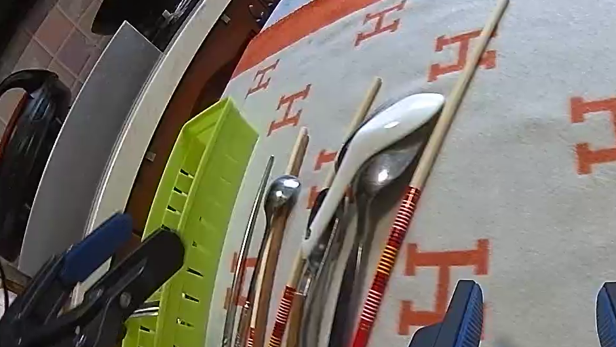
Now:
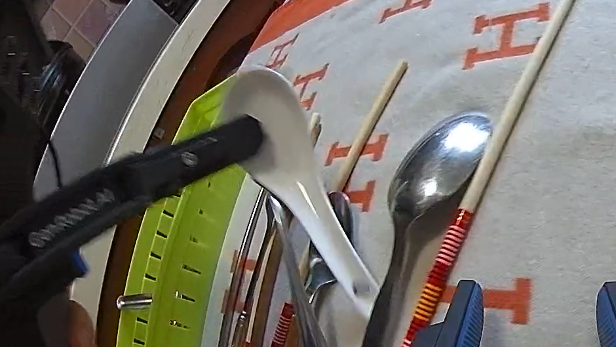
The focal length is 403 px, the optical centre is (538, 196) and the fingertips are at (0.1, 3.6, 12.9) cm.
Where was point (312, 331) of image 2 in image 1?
[312, 302]
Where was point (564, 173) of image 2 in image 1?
[511, 156]
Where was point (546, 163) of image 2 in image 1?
[497, 150]
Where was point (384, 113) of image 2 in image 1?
[363, 122]
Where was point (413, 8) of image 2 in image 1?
[383, 32]
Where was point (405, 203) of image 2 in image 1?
[364, 186]
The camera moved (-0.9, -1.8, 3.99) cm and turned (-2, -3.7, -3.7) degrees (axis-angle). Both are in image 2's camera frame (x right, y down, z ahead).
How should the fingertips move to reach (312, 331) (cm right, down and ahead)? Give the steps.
In image 1: (312, 302)
Lens distortion: too large to triangulate
Depth ≈ 15.2 cm
Right of the camera ≈ -10.1 cm
Down from the camera ≈ 6.0 cm
Offset = (right, down, depth) − fingertips = (-10.1, 6.0, 15.2) − (0.1, 3.6, 12.9) = (-10.2, 2.4, 2.3) cm
Between the fingers? no
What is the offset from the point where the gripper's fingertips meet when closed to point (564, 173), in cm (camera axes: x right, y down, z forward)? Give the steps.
In image 1: (511, 156)
Lens distortion: small
Without the rotation = (511, 156) rotated by (2, 3.7, 3.7) degrees = (540, 141)
Parallax in y = 141 − 173 = -32 px
Pixels from centre = 141 − 196 = -55 px
Depth = (focal length × move down − pixels from centre × move ahead) ÷ parallax = (403 × (-1.8) − (-55) × 3.99) ÷ (-32) = (-725.4 − (-219.45)) ÷ (-32) = -505.95 ÷ (-32) = 15.8 cm
Right of the camera = (x − centre x) × depth ÷ focal length = (564 − 538) × 15.8 ÷ 403 = 1.0 cm
Down from the camera = (y − centre y) × depth ÷ focal length = (173 − 196) × 15.8 ÷ 403 = -0.9 cm
Offset = (right, down, depth) − fingertips = (1.0, -0.9, 15.8) − (0.1, 3.6, 12.9) = (0.9, -4.5, 2.9) cm
Between the fingers? no
